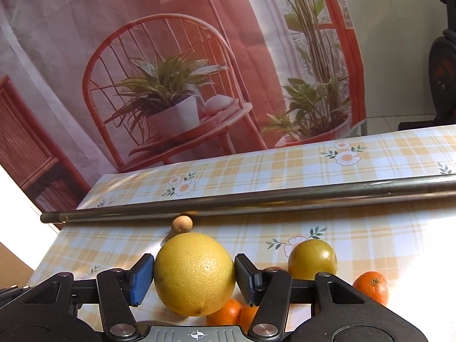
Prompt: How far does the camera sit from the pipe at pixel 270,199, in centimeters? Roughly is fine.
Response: Depth: 27 centimeters.

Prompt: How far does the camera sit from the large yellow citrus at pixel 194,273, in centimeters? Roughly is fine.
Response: Depth: 12 centimeters.

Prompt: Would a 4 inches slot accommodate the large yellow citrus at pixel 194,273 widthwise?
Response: Yes

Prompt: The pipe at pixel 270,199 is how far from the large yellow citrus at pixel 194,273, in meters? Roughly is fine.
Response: Close to 0.18 meters.

